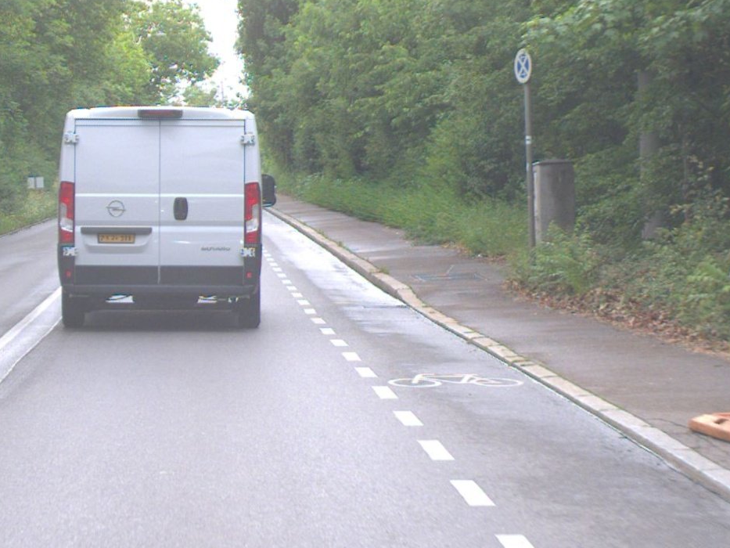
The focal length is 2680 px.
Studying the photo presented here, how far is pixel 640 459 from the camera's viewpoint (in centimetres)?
1437

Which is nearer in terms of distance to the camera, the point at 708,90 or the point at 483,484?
the point at 483,484

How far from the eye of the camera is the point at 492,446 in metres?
14.9

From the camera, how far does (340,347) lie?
23.3 m

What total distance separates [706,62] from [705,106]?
3.76ft

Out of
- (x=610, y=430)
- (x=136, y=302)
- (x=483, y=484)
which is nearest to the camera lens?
(x=483, y=484)

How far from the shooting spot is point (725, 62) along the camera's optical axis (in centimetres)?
2807

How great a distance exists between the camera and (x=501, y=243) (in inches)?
1641

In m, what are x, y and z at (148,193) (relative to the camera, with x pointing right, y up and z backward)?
(-2.08, 0.76, -25.72)

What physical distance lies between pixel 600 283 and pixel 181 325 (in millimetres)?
5105

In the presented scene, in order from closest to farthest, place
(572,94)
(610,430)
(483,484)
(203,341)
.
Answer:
(483,484) → (610,430) → (203,341) → (572,94)

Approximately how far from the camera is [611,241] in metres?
33.8

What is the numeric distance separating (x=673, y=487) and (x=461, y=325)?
44.0ft

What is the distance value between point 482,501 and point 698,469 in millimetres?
2244

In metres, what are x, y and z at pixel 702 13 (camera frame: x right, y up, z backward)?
(2.98, 2.28, -23.84)

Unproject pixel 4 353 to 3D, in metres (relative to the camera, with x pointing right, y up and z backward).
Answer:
(-3.04, -0.67, -22.49)

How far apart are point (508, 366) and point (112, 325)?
6.65 metres

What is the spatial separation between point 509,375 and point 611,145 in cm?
1490

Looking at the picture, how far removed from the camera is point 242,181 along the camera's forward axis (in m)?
25.8

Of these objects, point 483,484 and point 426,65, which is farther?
point 426,65

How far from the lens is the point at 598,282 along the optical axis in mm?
30124

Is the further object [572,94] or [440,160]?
[440,160]

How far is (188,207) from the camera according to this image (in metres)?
25.7
